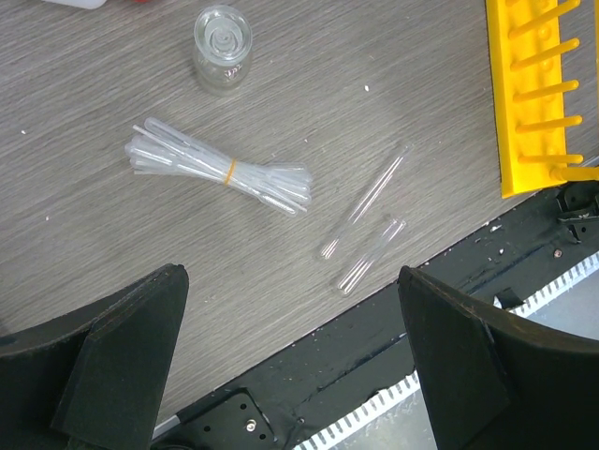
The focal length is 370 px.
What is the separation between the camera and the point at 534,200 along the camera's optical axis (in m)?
0.42

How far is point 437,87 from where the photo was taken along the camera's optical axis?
37.6 cm

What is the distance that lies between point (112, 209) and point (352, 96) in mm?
246

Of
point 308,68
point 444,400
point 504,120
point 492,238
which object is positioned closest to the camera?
point 444,400

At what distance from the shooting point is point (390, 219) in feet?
1.25

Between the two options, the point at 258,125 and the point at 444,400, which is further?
the point at 258,125

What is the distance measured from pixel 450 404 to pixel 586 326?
1.574 feet

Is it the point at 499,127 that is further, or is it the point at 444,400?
the point at 499,127

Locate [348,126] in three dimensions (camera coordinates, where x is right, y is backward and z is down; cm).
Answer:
(4.7, -36.1, -9.9)

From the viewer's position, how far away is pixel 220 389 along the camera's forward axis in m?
0.36

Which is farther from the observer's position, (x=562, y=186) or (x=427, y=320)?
(x=562, y=186)

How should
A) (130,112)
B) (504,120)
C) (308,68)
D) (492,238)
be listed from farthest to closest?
(492,238) → (504,120) → (308,68) → (130,112)

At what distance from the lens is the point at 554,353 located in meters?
0.06

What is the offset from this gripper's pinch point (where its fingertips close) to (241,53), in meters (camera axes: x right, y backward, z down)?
(-0.037, -0.101, -0.137)

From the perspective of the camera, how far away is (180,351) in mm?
350

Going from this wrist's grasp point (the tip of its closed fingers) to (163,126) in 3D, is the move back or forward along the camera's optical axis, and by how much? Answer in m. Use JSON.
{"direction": "forward", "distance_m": 0.157}

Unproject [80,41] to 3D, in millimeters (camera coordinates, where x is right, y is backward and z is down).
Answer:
(-183, -302, -154)

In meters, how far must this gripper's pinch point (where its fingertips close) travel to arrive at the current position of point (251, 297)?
0.22

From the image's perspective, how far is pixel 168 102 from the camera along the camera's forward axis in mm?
322

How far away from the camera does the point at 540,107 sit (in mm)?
388

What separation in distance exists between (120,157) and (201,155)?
2.98 inches

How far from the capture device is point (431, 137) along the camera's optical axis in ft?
1.25

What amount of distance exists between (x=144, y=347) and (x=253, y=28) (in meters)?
0.31

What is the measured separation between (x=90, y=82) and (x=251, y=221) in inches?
7.13

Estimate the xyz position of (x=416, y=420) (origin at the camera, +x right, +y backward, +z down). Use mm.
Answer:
(133, -415, 220)

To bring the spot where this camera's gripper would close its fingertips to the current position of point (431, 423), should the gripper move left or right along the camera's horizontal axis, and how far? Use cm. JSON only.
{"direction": "right", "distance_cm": 4.5}

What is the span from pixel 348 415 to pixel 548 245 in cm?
30.2
